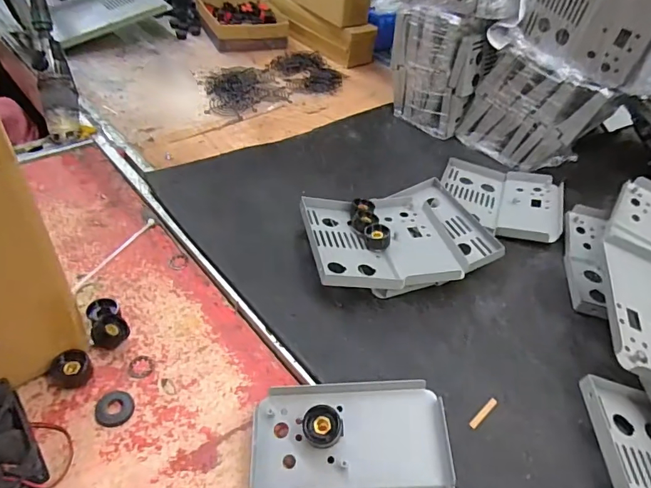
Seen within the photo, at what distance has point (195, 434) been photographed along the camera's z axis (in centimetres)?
39.4

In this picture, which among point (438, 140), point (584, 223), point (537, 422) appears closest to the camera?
point (537, 422)

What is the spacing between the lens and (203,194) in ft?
2.004

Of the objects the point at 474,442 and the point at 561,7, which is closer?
the point at 474,442

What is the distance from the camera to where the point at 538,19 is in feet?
2.190

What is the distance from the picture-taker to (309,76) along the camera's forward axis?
957mm

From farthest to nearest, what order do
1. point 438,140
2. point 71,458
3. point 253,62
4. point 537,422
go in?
point 253,62 → point 438,140 → point 537,422 → point 71,458

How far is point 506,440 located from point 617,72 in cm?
51.4

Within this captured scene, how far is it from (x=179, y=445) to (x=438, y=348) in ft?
0.835

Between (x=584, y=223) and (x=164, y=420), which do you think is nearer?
(x=164, y=420)

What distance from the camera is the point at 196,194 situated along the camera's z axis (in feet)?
2.000

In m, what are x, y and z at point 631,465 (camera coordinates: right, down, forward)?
(0.251, 0.182, 0.375)

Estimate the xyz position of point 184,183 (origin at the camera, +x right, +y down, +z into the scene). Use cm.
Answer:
(-19.3, -8.3, 62.4)

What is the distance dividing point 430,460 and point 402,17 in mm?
696

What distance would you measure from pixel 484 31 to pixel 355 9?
1.168 feet

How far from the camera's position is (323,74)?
0.959 meters

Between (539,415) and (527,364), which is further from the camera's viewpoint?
(527,364)

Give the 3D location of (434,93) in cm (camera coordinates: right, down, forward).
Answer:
(18.8, -26.0, 78.7)

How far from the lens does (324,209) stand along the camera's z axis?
1.958 feet

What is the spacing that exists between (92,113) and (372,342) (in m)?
0.596

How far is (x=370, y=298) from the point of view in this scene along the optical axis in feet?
1.678

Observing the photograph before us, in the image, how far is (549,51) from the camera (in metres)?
0.670

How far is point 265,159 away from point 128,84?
37.2 centimetres
